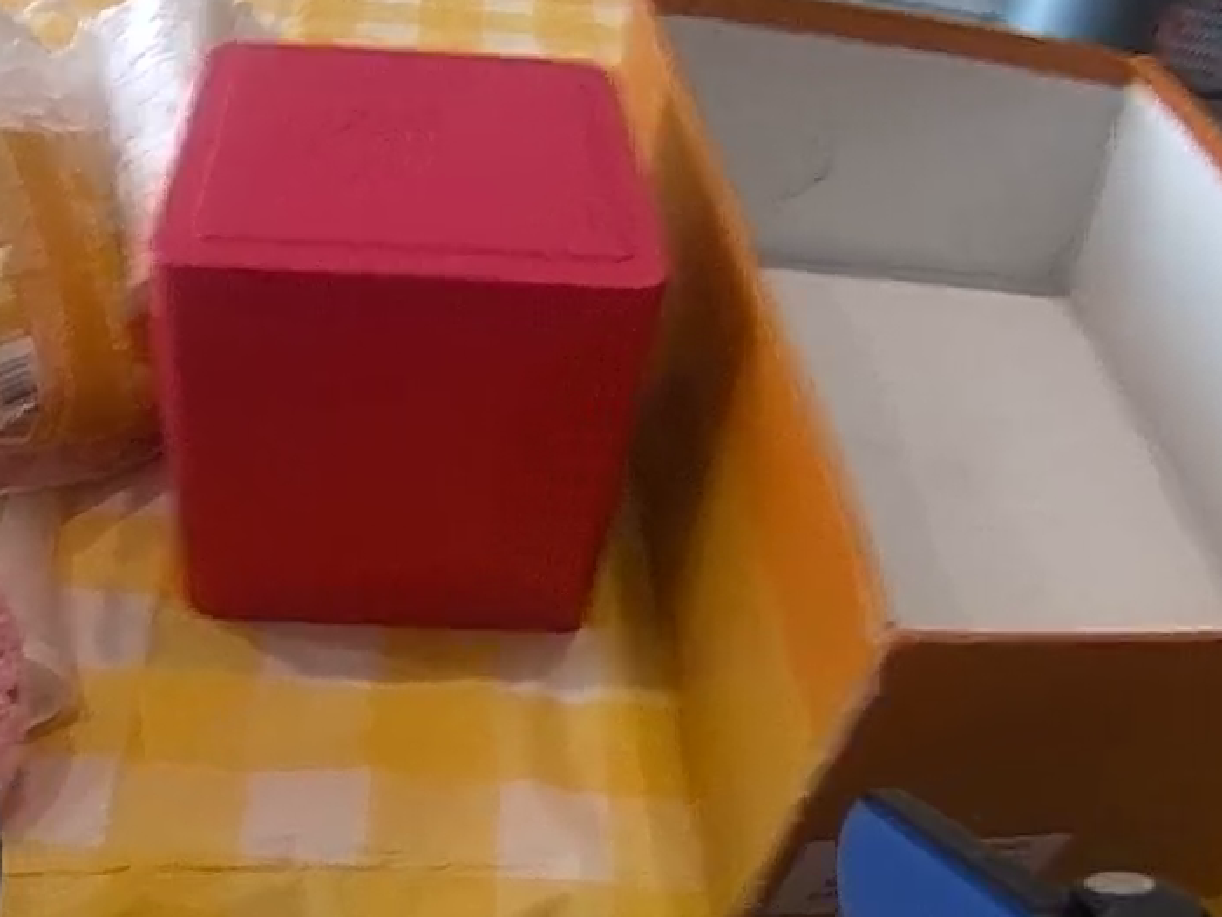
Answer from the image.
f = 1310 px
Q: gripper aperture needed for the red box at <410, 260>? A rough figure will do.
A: Probably around 0.11 metres.
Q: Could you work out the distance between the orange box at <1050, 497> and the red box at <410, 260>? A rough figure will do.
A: I'd say 0.26 metres.
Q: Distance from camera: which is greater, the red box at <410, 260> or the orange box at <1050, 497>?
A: I'd go with the orange box.
